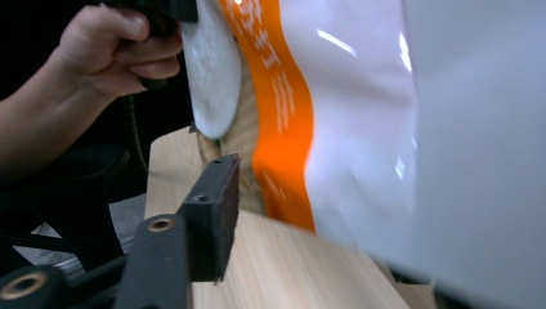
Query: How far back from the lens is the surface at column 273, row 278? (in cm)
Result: 23.2 centimetres, roughly.
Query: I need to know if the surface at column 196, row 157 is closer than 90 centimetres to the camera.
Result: Yes.
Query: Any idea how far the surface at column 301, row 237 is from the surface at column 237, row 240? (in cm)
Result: About 6.4 centimetres.
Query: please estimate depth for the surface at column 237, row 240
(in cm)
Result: The surface at column 237, row 240 sits about 27.7 centimetres away.
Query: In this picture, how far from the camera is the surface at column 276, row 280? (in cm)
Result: It's 23.1 centimetres away.
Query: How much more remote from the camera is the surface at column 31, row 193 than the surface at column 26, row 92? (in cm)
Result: I'd say 8.2 centimetres.
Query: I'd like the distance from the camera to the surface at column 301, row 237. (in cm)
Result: Somewhere near 26.1 centimetres.
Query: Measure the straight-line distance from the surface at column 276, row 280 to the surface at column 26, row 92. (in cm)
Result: That's roughly 30.9 centimetres.
